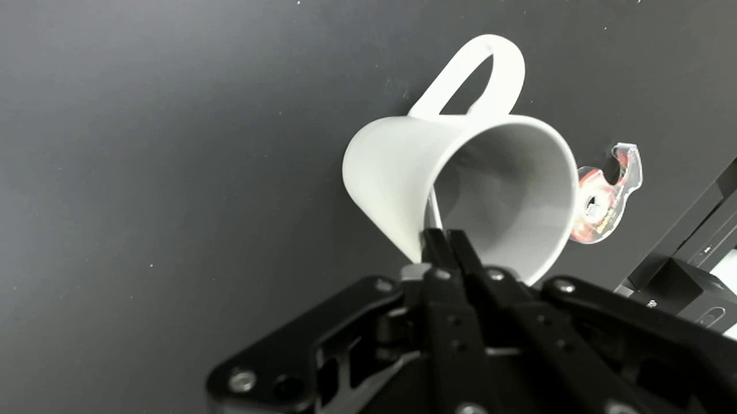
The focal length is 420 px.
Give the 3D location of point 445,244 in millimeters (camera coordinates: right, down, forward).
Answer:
(27, 13, 153)

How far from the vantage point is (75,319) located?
0.834ft

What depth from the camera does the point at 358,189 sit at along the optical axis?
0.843 ft

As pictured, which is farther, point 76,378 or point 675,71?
point 675,71

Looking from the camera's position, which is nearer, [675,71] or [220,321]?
[220,321]

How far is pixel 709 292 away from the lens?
23.37 inches

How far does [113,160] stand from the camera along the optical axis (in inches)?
9.42

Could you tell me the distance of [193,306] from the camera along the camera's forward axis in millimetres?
277

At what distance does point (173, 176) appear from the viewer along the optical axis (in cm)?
25.2

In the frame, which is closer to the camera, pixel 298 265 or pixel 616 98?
pixel 298 265

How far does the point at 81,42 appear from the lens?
8.66 inches

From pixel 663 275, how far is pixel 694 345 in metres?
0.668

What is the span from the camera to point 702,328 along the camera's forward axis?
103mm

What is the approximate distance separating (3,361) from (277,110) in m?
0.218

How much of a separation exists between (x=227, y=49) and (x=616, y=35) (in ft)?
0.986

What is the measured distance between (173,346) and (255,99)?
171 millimetres

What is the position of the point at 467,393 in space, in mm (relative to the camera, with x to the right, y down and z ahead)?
(17, 32, 74)
